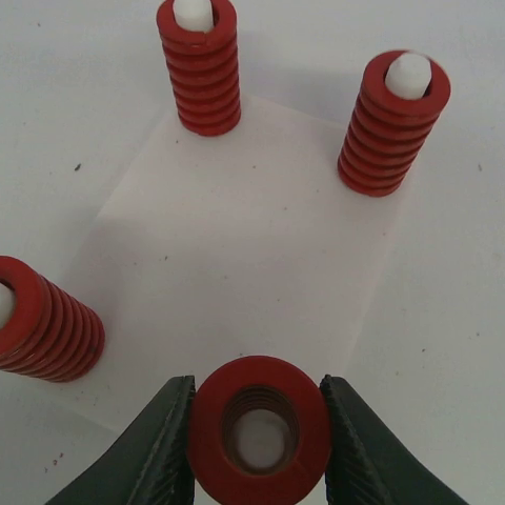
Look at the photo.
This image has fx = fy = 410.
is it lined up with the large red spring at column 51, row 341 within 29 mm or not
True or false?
false
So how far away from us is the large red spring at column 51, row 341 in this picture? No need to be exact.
around 118 mm
